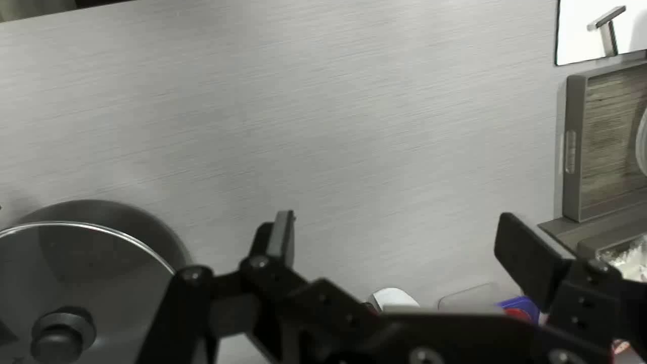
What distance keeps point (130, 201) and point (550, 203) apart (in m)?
0.679

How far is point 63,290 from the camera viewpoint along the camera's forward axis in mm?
447

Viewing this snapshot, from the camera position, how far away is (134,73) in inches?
17.59

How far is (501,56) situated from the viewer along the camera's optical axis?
0.551 m

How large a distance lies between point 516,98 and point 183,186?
515 mm

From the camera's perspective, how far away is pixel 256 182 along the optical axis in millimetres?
525

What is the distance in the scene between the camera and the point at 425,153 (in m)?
0.574

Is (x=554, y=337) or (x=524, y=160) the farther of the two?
(x=524, y=160)

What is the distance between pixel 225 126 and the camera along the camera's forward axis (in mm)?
491

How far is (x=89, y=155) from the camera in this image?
0.463 metres

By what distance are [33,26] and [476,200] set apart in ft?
2.122

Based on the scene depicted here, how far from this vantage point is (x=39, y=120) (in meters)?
0.439

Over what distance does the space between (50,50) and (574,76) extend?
698mm

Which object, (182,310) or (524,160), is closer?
(182,310)

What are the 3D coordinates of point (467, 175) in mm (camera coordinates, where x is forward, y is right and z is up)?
(604, 231, 13)

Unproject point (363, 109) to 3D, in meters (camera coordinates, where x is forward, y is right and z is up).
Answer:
(0.531, 0.054, 0.105)

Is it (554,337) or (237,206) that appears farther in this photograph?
(237,206)
